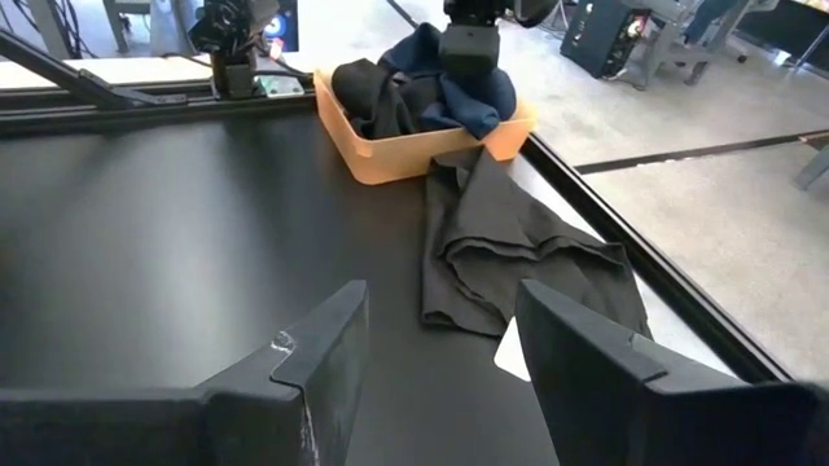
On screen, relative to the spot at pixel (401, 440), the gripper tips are higher.
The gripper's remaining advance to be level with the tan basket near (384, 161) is 37.6 cm.
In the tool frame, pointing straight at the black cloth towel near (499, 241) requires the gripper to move down.
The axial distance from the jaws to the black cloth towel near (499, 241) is 28.8 cm.
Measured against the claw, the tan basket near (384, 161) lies left.
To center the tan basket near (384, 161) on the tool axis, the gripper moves 4.3 cm to the left and 4.0 cm down.
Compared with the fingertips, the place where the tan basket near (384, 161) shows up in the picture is higher.
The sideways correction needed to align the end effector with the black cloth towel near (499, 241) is 7.4 cm to the right.
